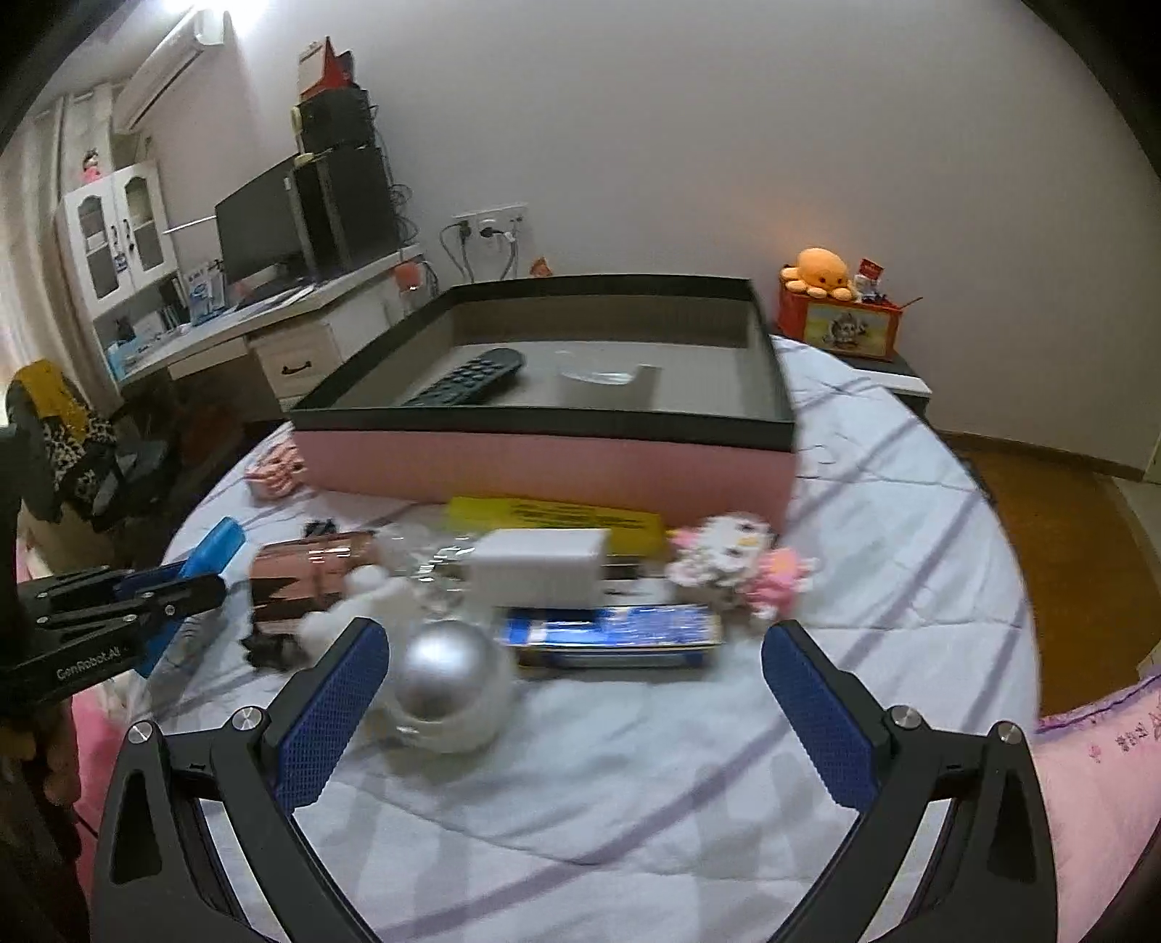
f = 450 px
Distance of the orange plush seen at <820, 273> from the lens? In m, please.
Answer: Its depth is about 0.873 meters.
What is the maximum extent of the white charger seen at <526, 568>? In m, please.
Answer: It's 0.049 meters long.
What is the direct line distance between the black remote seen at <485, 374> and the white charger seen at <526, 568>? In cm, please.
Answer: It's about 18.6 centimeters.
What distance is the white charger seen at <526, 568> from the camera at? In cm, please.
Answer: 15.3 centimeters or so.
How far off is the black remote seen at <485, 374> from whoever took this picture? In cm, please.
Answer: Depth: 29.7 centimeters.
